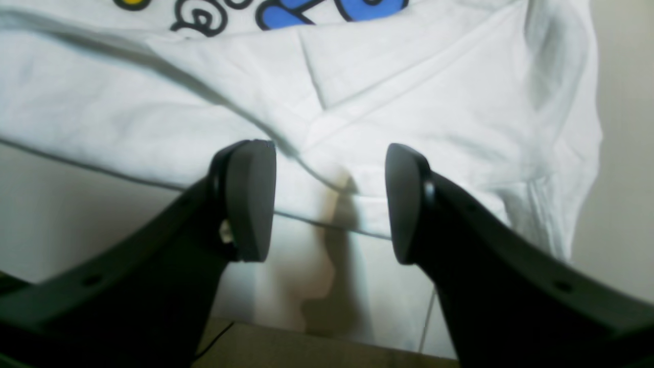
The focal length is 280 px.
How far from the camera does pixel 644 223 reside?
0.695 ft

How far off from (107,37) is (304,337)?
0.594 ft

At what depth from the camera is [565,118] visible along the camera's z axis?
0.20m

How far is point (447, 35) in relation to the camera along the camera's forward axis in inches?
7.12

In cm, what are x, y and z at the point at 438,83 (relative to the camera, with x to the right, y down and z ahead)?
(7.0, -6.4, 17.9)

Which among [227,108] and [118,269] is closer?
[118,269]

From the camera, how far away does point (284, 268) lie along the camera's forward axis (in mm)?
159

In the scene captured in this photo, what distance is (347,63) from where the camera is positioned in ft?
0.53

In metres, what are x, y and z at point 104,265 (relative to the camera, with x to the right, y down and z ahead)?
(-0.046, 0.017, 0.058)

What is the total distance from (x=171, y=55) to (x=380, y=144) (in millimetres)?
118

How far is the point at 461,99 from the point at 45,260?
248mm

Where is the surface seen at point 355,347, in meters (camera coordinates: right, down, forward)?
(0.016, 0.094, 0.161)

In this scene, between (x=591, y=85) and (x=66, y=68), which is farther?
(x=591, y=85)

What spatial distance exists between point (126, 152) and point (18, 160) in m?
0.05

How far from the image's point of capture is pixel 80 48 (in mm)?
139

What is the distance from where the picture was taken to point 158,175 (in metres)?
0.14

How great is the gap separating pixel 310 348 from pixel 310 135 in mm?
118

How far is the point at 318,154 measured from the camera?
0.517ft

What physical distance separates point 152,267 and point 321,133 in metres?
0.11

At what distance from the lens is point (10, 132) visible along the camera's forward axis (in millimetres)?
135

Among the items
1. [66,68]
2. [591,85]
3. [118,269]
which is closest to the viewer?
[118,269]

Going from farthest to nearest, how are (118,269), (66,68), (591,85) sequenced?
(591,85) → (66,68) → (118,269)

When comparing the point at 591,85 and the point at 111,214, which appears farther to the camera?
the point at 591,85
